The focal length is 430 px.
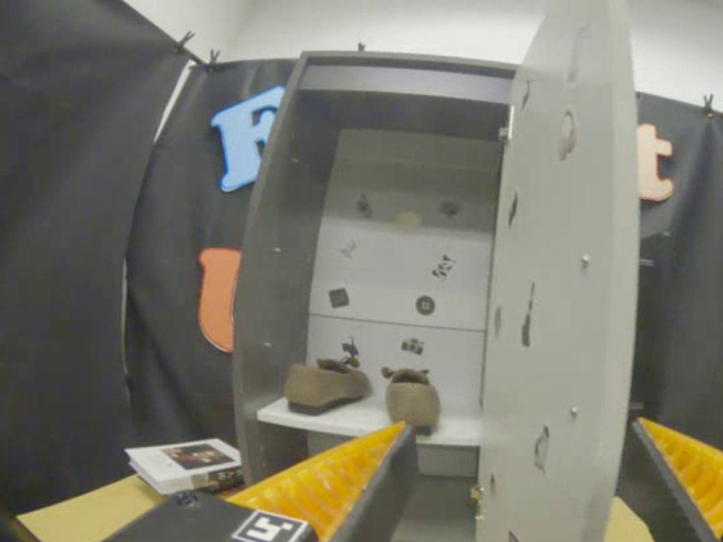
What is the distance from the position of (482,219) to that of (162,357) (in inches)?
38.17

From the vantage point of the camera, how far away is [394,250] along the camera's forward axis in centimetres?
87.0

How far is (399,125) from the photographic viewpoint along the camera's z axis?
858 millimetres

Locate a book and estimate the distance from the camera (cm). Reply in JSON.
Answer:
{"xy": [184, 464], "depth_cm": 71.9}

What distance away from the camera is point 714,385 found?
2.884ft

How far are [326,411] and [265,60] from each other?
1.239 meters

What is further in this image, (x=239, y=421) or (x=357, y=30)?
(x=357, y=30)

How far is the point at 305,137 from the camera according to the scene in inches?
29.17

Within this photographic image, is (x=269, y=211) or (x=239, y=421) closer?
(x=239, y=421)

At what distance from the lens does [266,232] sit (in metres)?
0.640

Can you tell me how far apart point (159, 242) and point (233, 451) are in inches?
27.13

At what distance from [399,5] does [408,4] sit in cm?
4.5

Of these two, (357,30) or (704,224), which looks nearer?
(704,224)

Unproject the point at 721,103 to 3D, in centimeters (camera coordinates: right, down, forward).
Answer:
(115.7, -70.2, 96.9)

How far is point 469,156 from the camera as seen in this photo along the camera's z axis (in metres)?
0.889

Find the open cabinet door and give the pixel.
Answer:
(559,312)

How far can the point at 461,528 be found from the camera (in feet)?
1.981

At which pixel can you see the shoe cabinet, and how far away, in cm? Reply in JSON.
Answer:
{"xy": [288, 231], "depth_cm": 73.2}

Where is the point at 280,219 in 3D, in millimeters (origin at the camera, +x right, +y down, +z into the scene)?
(-136, -93, 687)

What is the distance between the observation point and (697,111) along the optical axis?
39.38 inches
